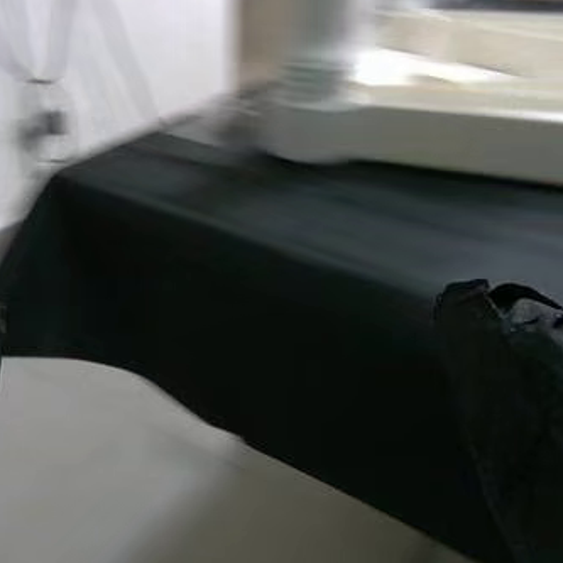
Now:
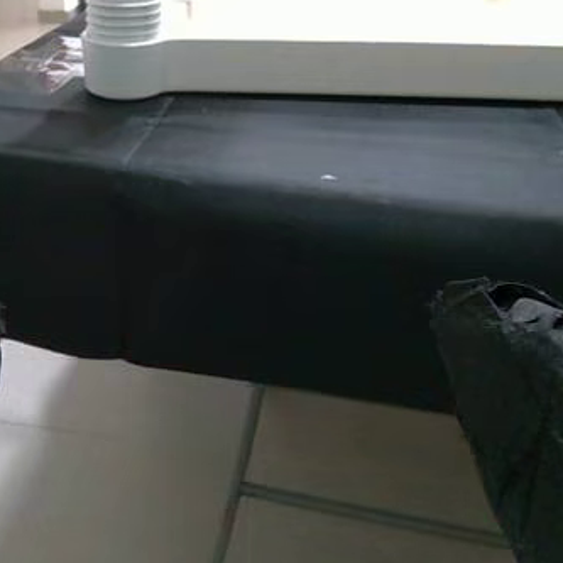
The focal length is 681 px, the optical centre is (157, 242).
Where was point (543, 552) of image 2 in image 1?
on the gripper
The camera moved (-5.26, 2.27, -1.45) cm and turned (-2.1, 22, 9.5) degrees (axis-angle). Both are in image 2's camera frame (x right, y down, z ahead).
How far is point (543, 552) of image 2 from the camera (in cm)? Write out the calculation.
Match in image 1: it moves with the camera, so can't triangulate
Depth ≈ 7.7 cm
